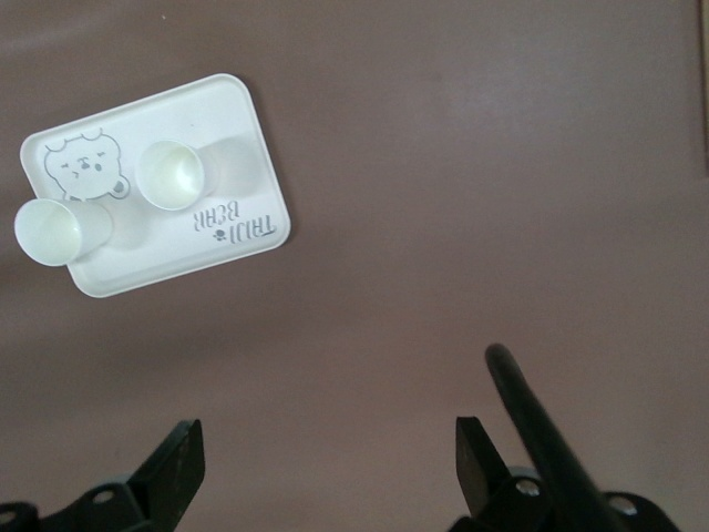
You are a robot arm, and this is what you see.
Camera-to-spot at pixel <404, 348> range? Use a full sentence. The spot at pixel <404, 348> lies at roughly 23.4in from the camera.
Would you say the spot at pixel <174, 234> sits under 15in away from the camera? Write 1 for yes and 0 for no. 0
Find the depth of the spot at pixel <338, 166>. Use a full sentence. By my estimate, the spot at pixel <338, 166> is 21.3in from the camera.
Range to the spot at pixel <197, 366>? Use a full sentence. From where the picture was taken, the spot at pixel <197, 366> is about 24.1in away.
